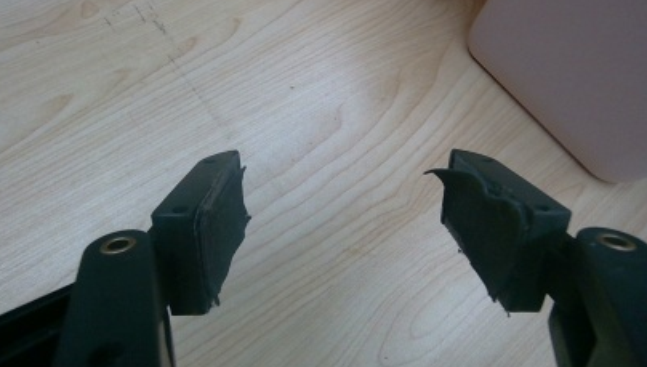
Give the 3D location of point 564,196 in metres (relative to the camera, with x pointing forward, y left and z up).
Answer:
(0.220, -0.153, -0.008)

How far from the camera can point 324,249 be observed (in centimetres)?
18.8

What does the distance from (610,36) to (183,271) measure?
220 millimetres

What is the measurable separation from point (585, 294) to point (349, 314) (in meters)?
0.129

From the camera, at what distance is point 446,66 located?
247 mm

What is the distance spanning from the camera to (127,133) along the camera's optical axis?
198 mm

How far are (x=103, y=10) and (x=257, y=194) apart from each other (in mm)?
167

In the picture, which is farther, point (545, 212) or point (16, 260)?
point (16, 260)

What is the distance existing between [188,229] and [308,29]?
0.208 metres

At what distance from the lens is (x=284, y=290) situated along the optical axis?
0.178 metres

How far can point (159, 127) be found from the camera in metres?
0.202

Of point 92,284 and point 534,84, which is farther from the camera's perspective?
point 534,84

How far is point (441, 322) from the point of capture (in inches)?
7.15

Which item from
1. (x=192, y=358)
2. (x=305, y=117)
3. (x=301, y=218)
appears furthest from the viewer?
(x=305, y=117)

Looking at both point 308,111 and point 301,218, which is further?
point 308,111

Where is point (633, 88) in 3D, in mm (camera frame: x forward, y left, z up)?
(178, -159, 49)

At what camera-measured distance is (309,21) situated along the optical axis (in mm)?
247

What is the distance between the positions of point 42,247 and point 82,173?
0.136 feet

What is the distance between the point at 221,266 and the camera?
88mm

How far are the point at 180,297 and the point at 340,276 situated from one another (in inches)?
4.54

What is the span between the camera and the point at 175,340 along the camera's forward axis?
16.3 cm

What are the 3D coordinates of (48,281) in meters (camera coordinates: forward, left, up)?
(0.165, 0.133, -0.047)

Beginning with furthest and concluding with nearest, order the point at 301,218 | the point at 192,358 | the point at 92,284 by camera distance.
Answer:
the point at 301,218
the point at 192,358
the point at 92,284
